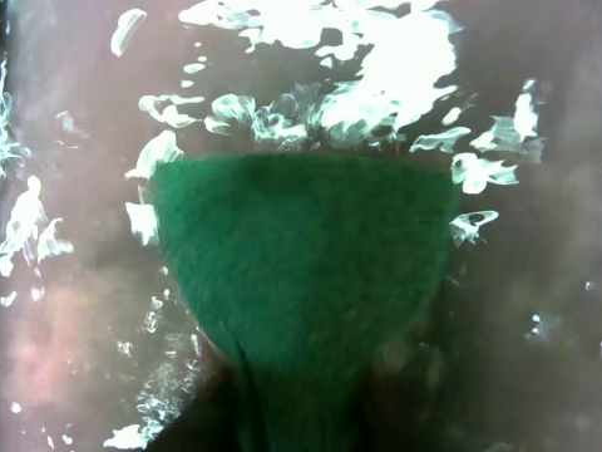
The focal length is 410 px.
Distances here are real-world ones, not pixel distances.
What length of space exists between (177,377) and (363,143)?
75 millimetres

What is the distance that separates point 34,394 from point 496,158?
132 mm

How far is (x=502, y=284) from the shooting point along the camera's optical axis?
0.10 meters

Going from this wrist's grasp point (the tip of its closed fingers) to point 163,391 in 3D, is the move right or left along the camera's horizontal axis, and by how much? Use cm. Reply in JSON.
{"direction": "left", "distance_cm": 3.4}

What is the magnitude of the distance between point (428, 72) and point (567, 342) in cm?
7.2

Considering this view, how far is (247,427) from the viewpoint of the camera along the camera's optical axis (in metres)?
0.09

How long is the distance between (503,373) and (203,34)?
0.360 ft

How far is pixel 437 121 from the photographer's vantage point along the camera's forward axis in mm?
96

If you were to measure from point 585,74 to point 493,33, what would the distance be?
0.02 m

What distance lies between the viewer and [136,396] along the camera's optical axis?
10.5 centimetres

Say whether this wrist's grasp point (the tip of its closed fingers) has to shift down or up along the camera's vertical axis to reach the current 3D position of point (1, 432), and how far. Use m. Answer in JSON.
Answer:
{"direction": "down", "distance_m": 0.021}

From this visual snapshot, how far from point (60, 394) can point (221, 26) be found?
103 millimetres

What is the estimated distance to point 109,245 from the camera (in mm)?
103

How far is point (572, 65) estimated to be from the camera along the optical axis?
0.09 metres

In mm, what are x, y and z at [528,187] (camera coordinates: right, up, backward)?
(53, 9, -96)

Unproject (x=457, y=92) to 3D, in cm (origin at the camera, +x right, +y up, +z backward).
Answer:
(3.6, 3.1, -9.5)

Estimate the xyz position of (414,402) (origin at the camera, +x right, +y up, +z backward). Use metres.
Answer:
(0.028, -0.043, -0.100)

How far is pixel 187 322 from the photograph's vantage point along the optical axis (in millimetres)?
103

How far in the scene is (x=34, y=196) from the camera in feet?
0.34

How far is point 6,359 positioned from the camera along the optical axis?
10.6 cm

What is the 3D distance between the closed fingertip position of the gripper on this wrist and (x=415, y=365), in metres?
0.03

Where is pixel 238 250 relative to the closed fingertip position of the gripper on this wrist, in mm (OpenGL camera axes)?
(-13, 29, 0)
